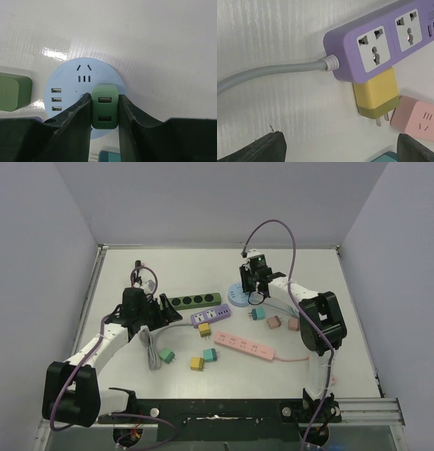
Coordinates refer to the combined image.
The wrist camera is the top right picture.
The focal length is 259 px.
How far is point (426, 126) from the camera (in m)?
0.31
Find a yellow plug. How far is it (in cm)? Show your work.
Pixel: (377, 94)
Edges: (357, 107), (398, 91)
Apparent span = √((398 − 357)² + (107 − 91)²) = 44 px
Physical span ≈ 4.6 cm
Depth = focal length × physical span ÷ apparent span = 259 × 4.6 ÷ 44 = 27.1 cm
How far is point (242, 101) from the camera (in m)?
0.20
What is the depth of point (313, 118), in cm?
24.6
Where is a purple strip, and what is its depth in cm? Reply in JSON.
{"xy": [391, 33], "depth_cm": 24.3}
